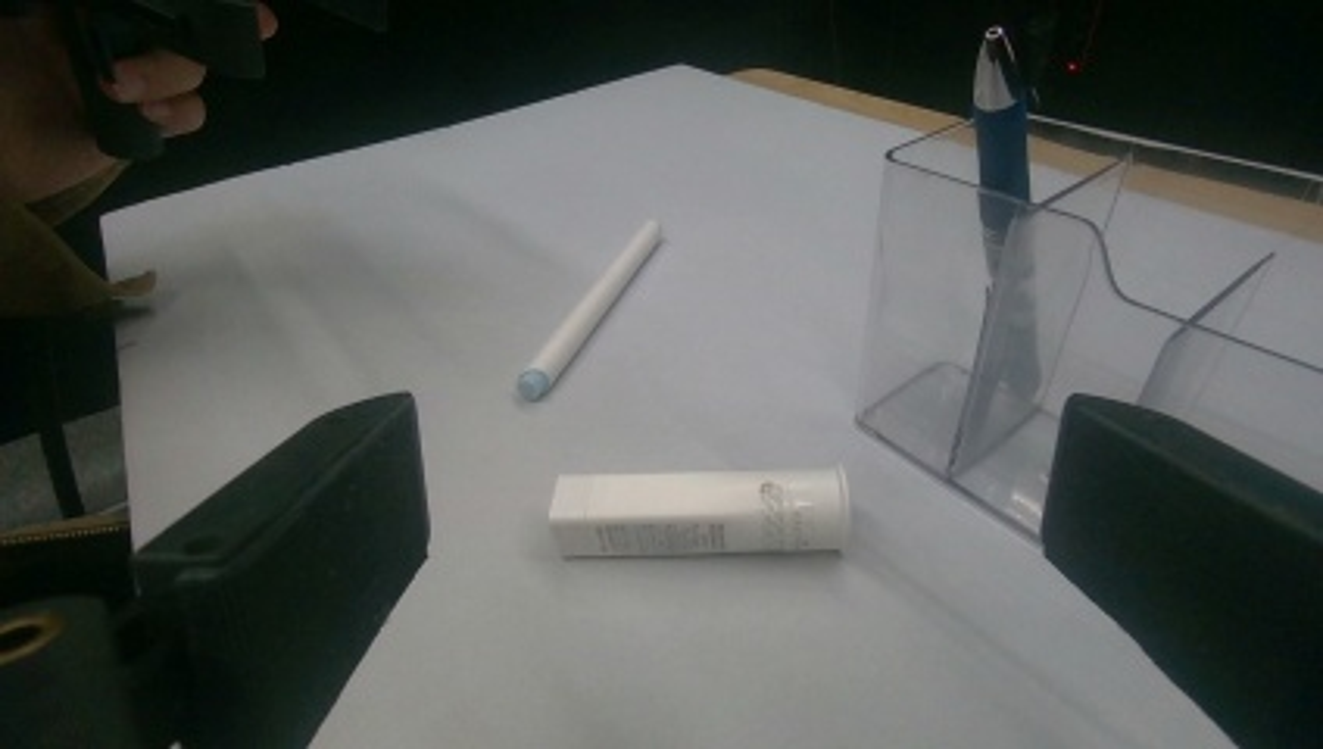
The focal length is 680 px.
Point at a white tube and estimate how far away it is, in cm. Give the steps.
Location: (731, 510)
Edge pixels: (550, 516), (846, 509)
Apparent size = sqrt((846 - 550)^2 + (516 - 509)^2) = 296 px
Real size ≈ 8.6 cm
Distance = focal length * real size / apparent size = 680 * 8.6 / 296 = 19.8 cm
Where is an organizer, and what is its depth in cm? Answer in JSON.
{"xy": [1149, 257], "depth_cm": 19.8}
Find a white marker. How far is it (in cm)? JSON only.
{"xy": [575, 329], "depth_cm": 29.8}
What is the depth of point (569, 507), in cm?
20.3
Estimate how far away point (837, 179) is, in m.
0.434
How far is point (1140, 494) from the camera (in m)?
0.072
